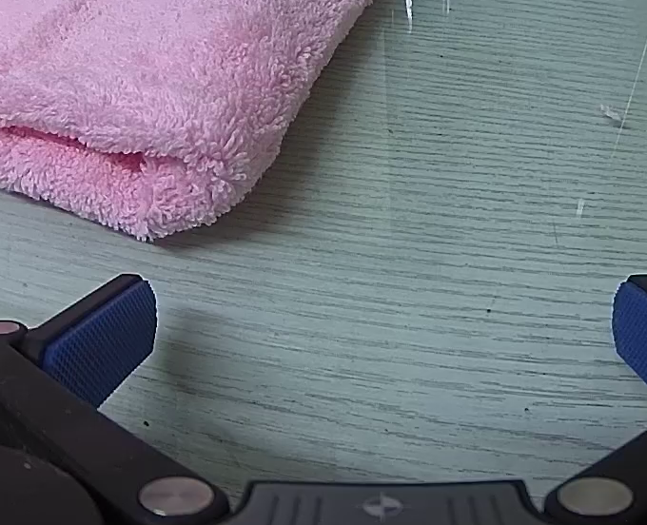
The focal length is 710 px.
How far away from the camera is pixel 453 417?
14.6 centimetres

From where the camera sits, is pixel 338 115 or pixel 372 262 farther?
pixel 338 115

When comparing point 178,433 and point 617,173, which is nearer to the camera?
point 178,433

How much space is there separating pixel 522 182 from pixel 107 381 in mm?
123

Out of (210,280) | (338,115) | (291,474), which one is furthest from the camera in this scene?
(338,115)

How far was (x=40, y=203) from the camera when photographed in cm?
19.3

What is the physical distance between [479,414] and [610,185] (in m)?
0.08

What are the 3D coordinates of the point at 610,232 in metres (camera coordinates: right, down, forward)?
(0.074, -0.006, 0.173)

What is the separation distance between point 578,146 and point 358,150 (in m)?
0.06

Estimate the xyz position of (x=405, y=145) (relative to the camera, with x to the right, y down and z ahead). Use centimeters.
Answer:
(2.3, -3.3, 19.9)

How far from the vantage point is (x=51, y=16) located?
19.8 cm

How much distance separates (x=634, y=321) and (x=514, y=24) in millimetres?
149

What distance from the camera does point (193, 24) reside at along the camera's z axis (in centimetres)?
18.2

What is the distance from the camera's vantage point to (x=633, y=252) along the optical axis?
6.63 inches

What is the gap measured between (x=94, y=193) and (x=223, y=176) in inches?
1.46

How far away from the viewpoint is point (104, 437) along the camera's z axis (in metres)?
0.07

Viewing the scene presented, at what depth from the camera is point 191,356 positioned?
6.29 inches

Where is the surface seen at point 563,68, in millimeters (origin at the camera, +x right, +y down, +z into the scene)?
(79, -62, 218)

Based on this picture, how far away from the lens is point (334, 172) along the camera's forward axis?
194mm

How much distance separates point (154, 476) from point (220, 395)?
0.289 feet

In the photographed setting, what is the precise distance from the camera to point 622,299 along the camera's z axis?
12.8 centimetres

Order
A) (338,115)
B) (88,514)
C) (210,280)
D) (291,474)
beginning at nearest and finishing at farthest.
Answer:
(88,514) → (291,474) → (210,280) → (338,115)

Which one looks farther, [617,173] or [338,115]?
[338,115]
